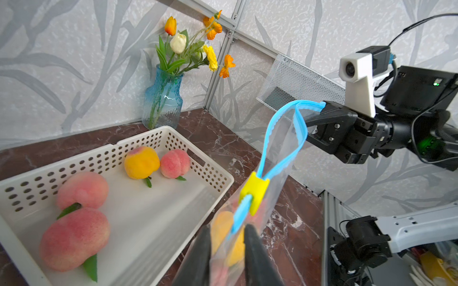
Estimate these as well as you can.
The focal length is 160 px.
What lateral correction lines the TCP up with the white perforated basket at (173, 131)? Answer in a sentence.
Measured sideways from the fingers, the position of the white perforated basket at (173, 131) is 16.2 cm left.

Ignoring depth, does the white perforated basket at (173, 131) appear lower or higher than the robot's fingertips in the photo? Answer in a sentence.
In the photo, the white perforated basket at (173, 131) appears higher than the robot's fingertips.

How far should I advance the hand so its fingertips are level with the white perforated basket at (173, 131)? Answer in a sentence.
Looking down the gripper's axis, the fingertips are behind the white perforated basket at (173, 131) by 37.8 cm.

